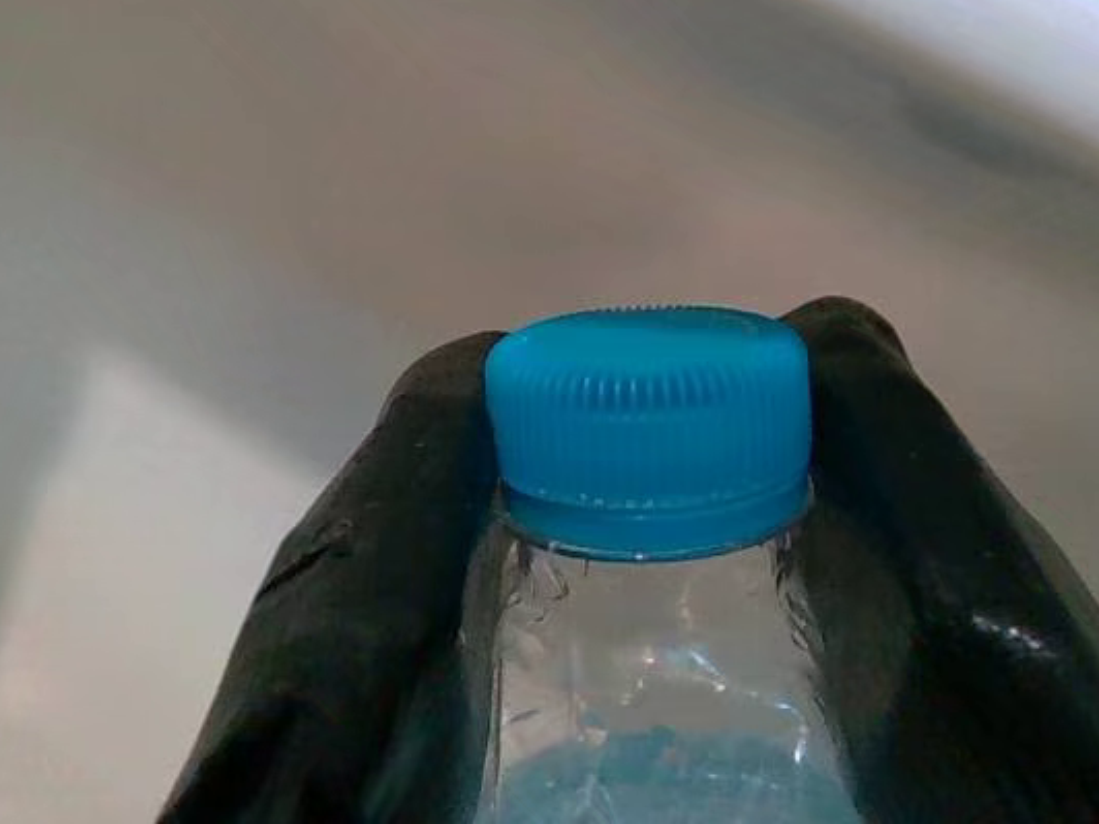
viewer distance to the blue cap (centimetres):
7
the blue cap width estimate (centimetres):
3
